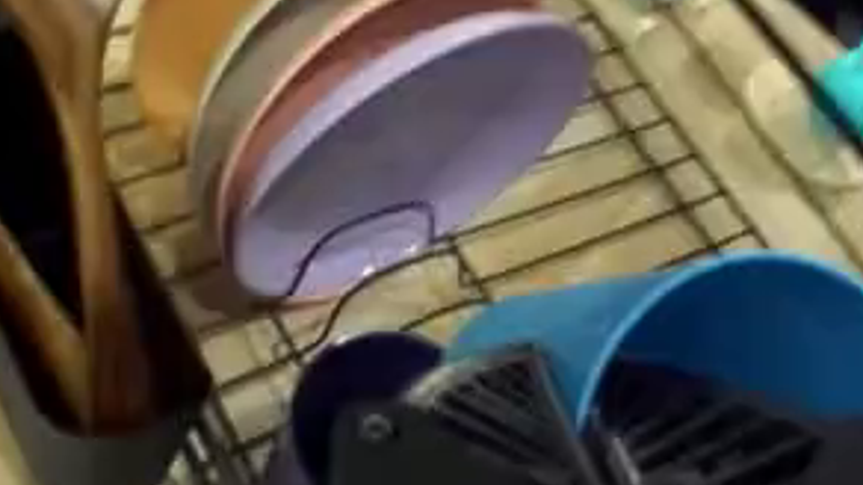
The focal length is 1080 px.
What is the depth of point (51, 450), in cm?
33.5
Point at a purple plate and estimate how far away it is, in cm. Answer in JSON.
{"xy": [430, 128], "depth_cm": 47.3}
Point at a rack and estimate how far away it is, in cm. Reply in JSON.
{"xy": [622, 205], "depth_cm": 60.9}
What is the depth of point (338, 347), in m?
0.359
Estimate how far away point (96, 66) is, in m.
0.334
